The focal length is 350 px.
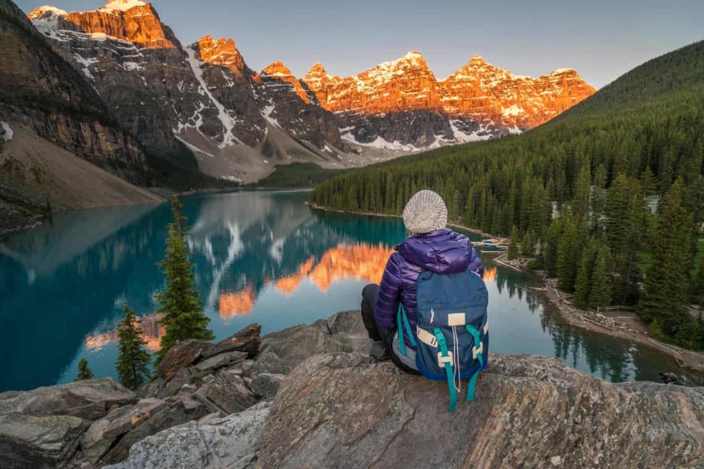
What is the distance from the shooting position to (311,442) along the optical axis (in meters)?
4.53

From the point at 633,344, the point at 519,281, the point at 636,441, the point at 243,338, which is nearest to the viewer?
the point at 636,441

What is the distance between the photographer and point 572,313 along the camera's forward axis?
32312mm

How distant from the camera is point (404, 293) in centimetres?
413

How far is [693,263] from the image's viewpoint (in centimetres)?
3278

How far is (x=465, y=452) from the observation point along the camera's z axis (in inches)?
159

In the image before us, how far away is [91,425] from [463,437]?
309 inches

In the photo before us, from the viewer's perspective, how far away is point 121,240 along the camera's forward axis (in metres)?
67.2

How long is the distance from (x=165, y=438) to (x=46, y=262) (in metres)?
63.6

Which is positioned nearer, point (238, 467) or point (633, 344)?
point (238, 467)

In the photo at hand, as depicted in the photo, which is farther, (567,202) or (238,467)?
(567,202)

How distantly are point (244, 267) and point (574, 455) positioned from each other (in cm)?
5122

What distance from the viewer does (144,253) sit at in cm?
5919

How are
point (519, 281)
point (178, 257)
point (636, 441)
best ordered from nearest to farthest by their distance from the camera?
point (636, 441) < point (178, 257) < point (519, 281)

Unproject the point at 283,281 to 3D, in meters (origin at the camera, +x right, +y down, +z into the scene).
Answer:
(-9.12, 6.18, 46.03)

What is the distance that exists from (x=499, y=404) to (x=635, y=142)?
284ft

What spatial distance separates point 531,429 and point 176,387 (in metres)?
10.8

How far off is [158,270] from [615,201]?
6283cm

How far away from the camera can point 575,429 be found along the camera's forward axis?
13.9ft

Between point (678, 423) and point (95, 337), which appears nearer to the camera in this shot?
point (678, 423)

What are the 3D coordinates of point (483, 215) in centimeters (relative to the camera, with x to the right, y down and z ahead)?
(2902, -428, 7650)

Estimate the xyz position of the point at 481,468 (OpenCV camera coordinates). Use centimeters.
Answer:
(149, 269, 400)

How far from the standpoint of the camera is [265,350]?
46.2 ft
